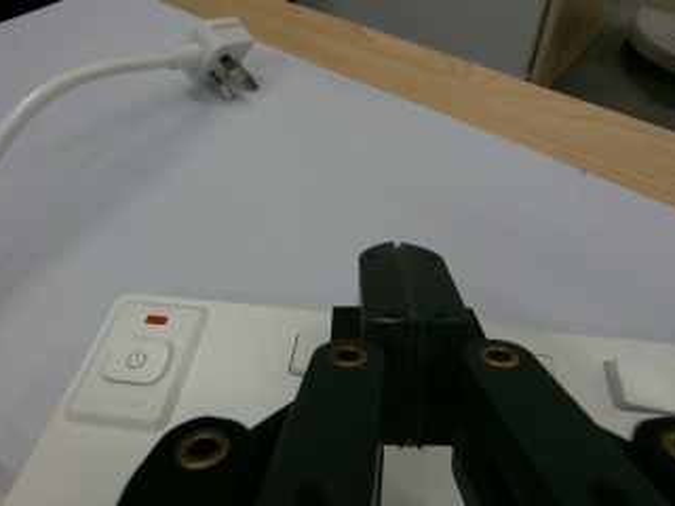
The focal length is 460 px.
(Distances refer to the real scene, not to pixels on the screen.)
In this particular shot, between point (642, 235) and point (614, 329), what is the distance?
2.09 inches

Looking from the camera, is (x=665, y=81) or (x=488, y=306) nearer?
(x=488, y=306)

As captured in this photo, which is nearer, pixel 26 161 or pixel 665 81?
pixel 26 161

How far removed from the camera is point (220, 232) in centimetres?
20.1

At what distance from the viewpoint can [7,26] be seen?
0.351 meters

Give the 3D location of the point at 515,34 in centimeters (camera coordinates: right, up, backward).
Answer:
(47.7, 58.5, -120.0)

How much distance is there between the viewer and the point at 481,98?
0.296 m

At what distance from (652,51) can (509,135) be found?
1438mm

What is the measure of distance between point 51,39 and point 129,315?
0.293m

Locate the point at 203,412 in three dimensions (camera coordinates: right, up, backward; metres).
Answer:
(-0.036, -0.042, -0.124)

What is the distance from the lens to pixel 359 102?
0.261m

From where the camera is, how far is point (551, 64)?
1.274 m

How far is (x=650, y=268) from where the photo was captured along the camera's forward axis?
174mm

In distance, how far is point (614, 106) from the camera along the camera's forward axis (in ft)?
4.280

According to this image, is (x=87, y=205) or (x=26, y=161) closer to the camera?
(x=87, y=205)

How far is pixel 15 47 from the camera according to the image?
328mm

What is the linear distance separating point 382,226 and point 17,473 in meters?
0.150
